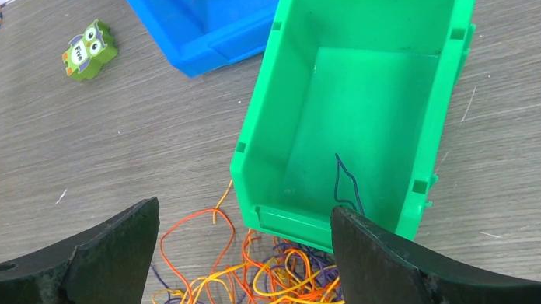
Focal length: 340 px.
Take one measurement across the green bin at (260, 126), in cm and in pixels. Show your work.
Real span: about 11.9 cm
Edges: (256, 82), (442, 129)
Span in the image = sqrt((442 - 256)^2 + (129 - 82)^2) = 192 px
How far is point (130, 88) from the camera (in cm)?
39.3
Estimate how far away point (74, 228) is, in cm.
39.5
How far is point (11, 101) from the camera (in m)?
0.487
